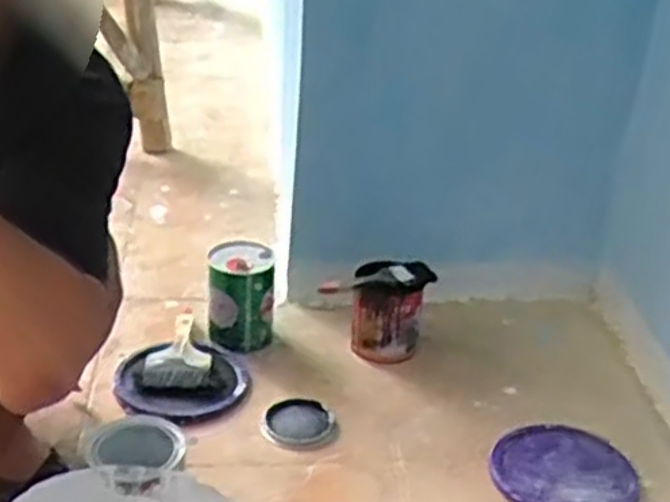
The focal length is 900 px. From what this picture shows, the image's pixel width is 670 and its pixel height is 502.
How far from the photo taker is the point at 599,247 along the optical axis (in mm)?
1440

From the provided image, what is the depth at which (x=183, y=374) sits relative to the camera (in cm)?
125.3

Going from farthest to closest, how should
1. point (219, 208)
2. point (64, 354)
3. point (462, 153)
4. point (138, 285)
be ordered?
point (219, 208)
point (138, 285)
point (462, 153)
point (64, 354)

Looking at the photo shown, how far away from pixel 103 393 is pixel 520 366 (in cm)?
62.4

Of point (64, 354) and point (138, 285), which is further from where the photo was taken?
point (138, 285)

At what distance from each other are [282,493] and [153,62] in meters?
1.12

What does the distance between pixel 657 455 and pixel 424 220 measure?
0.55 metres

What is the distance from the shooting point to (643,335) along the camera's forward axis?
1.43m

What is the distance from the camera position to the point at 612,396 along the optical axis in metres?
1.34

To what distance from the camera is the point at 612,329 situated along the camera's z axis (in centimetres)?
146.1

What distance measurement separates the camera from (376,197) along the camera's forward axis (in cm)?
155.1

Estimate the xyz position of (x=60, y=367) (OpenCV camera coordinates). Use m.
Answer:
(-0.197, 0.084, 0.651)

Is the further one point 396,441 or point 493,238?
point 493,238

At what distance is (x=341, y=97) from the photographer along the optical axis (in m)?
1.40

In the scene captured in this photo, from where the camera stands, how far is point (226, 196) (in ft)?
6.02

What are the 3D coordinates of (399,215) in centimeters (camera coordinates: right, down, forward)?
(11.1, -6.2, 156.4)

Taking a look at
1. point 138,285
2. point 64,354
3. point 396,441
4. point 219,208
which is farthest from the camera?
point 219,208

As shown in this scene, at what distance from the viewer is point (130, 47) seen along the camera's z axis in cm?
191.0

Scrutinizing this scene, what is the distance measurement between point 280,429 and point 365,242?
1.761 ft

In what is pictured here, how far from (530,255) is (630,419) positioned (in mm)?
338

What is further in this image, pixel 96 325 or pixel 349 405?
pixel 349 405

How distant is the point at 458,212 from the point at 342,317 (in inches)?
10.22

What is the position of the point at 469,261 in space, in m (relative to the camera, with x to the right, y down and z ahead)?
(0.237, 0.018, 1.588)
